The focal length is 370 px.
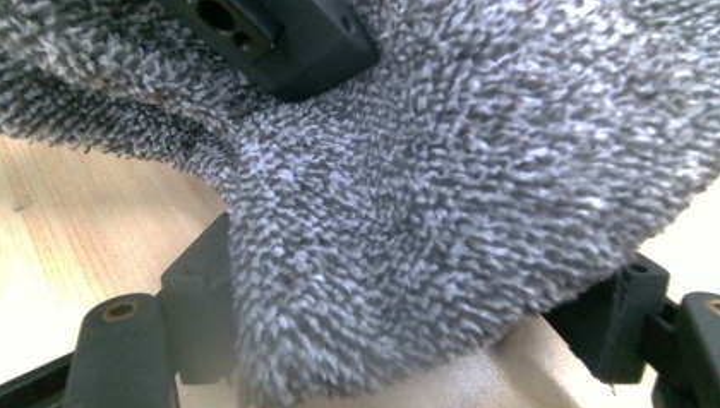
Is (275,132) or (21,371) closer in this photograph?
(275,132)

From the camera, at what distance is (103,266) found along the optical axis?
107mm

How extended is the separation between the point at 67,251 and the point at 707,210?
19.4cm

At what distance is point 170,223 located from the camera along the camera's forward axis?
0.11m

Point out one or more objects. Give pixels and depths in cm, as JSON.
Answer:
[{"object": "cloth", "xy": [426, 186], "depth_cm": 4.6}]

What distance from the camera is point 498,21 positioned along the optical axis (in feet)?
0.14

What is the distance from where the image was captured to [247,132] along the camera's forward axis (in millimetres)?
71

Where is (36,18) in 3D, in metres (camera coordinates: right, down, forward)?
(-0.054, -0.031, 0.062)

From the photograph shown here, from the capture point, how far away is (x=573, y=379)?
0.09 metres

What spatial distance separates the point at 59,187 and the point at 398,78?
122 millimetres

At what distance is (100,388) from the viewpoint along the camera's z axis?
56 mm

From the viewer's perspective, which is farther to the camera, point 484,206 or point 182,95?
point 182,95

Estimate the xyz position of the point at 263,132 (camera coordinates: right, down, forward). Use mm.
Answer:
(-17, -13, 66)

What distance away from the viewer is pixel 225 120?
75 millimetres

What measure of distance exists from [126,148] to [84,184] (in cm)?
5.0

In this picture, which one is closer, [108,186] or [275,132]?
[275,132]

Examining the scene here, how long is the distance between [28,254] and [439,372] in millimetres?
122

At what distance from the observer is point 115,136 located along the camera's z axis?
84 mm
